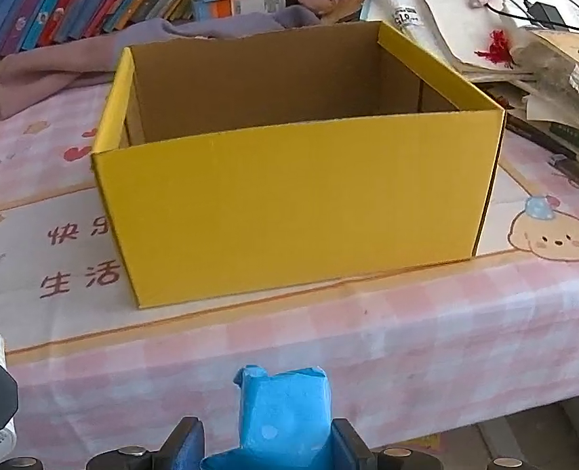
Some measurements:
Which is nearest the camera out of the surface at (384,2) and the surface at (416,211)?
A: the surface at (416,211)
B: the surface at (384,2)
A
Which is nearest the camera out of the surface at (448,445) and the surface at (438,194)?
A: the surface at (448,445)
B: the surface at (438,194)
B
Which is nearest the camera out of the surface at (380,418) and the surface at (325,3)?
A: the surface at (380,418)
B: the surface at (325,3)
A
